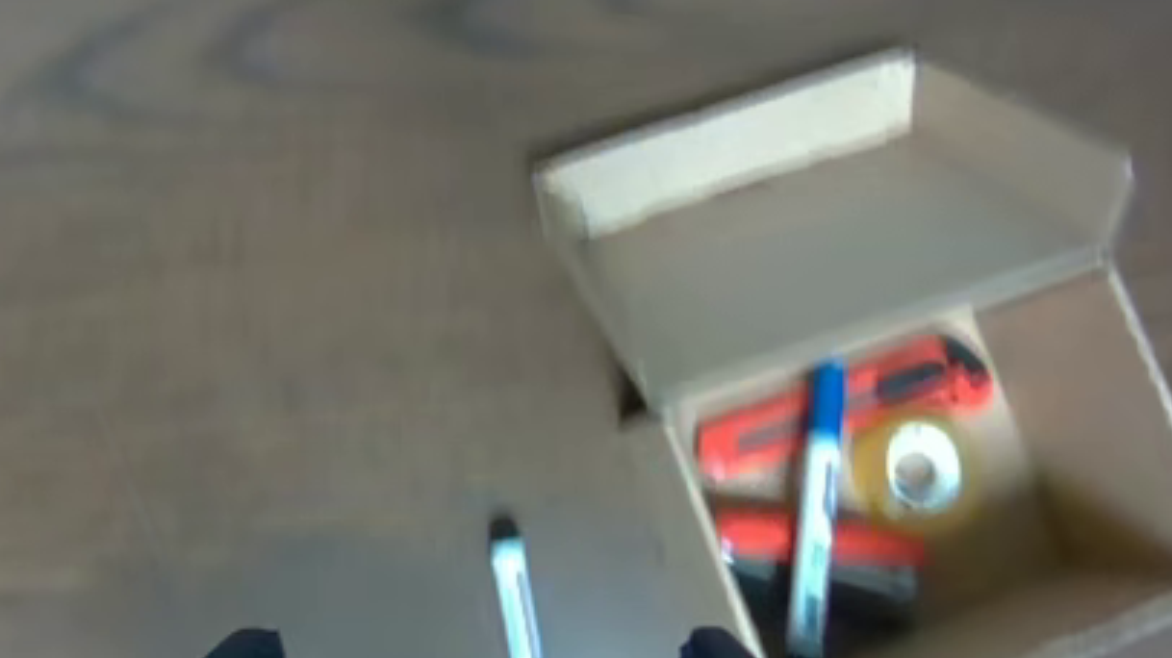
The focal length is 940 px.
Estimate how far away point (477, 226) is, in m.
0.473
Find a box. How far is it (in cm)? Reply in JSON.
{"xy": [861, 206], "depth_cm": 43.6}
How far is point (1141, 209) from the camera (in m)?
0.477
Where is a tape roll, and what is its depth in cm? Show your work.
Pixel: (913, 474)
Edge pixels: (894, 414), (934, 535)
Apparent span = sqrt((934 - 894)^2 + (535 - 414)^2) = 127 px
Real span ≈ 5.8 cm
Distance from the camera = focal length * real span / apparent span = 940 * 5.8 / 127 = 42.9 cm
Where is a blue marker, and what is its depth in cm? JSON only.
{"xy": [812, 561], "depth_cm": 41.2}
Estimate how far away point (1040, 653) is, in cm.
35.5
